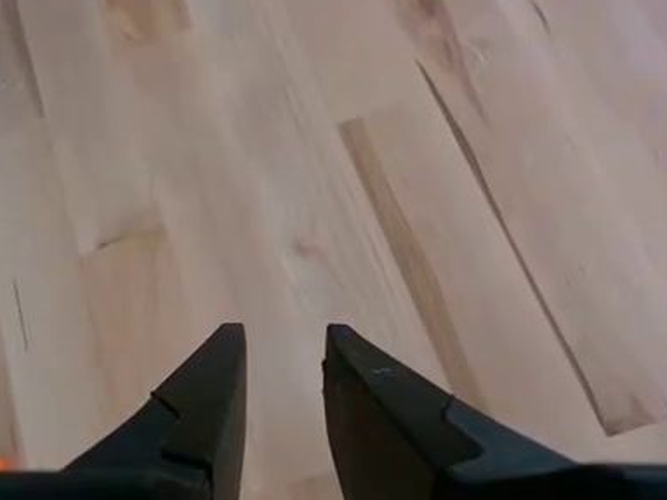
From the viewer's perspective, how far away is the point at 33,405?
0.23 meters

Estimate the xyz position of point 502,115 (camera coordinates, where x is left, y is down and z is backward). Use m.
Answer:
(-0.070, -0.057, -0.253)

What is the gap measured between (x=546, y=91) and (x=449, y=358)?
0.12 m

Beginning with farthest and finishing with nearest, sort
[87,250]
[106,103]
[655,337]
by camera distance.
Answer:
[106,103], [87,250], [655,337]

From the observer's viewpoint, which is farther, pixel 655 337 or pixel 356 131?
pixel 356 131

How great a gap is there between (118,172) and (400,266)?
0.14m

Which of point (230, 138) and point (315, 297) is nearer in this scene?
point (315, 297)

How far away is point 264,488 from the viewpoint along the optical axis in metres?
0.22

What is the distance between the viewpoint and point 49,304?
24.1 cm

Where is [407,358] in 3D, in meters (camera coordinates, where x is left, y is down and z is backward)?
(-0.028, 0.043, -0.228)

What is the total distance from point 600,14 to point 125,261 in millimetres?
231

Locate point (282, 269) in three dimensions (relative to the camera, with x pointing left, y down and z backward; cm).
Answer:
(2.2, 0.8, -24.0)

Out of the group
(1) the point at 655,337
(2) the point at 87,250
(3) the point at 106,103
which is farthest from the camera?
(3) the point at 106,103

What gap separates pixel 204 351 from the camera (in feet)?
0.29

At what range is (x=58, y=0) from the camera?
286 millimetres

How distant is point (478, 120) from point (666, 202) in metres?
0.08

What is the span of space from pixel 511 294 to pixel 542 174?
5.2cm

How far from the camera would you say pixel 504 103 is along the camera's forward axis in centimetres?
25.4

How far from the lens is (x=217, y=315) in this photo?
236 millimetres

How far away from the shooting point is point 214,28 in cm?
27.5

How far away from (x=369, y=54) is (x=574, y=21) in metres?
0.09

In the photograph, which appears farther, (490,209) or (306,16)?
(306,16)

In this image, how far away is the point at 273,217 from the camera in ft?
0.81
